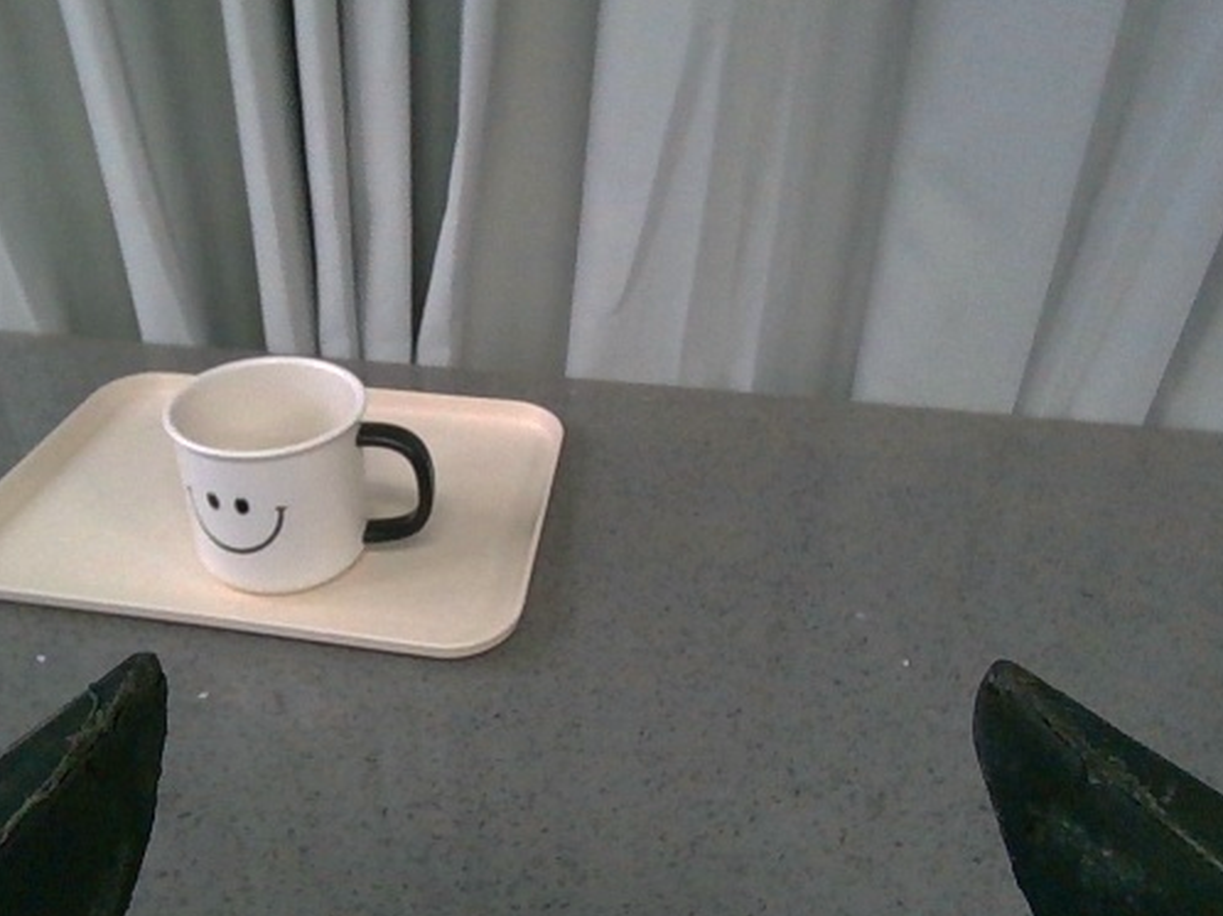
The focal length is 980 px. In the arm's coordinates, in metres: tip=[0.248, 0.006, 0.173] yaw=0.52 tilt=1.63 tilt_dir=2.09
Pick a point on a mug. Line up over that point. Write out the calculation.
Mug: pixel (273, 475)
Spot straight below the gripper: below the picture
Offset right in the picture ~ -0.108 m
Offset up in the picture ~ 0.304 m
Picture right, in the arm's axes = (cos(yaw), sin(yaw)) = (cos(0.52), sin(0.52)) = (0.868, 0.497)
Picture up, in the arm's axes = (-sin(yaw), cos(yaw)) = (-0.497, 0.868)
Move = offset right * picture right + offset up * picture up = -0.108 * (0.868, 0.497) + 0.304 * (-0.497, 0.868) = (-0.245, 0.210) m
New position = tip + move = (0.248, 0.006) + (-0.245, 0.210) = (0.003, 0.216) m
Length of the move = sqrt((-0.245)**2 + 0.210**2) = 0.323 m
Lined up to begin with (within 0.02 m)? 0.323 >= 0.02, so no
